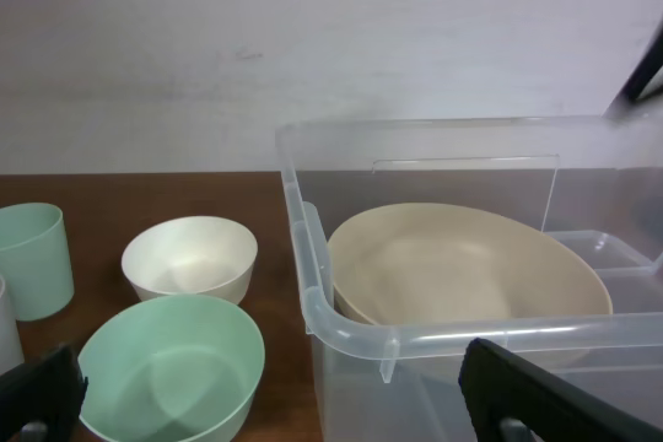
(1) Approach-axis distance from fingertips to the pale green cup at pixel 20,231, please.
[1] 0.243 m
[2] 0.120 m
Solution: [1]
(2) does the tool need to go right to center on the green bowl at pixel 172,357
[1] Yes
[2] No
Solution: [2]
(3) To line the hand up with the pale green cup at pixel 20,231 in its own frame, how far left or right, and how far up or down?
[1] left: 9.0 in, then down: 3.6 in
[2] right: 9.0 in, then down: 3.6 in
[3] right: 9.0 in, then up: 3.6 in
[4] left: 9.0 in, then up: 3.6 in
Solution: [1]
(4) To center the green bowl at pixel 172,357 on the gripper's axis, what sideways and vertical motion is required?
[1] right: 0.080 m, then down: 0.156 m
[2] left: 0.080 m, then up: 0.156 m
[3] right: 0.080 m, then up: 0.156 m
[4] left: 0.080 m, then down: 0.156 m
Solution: [4]
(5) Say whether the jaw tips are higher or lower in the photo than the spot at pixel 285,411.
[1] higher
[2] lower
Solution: [1]
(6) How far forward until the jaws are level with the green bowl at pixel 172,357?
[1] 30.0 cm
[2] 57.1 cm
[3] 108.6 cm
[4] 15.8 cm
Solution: [4]
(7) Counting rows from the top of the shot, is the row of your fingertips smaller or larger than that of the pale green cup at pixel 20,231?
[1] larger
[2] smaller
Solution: [1]
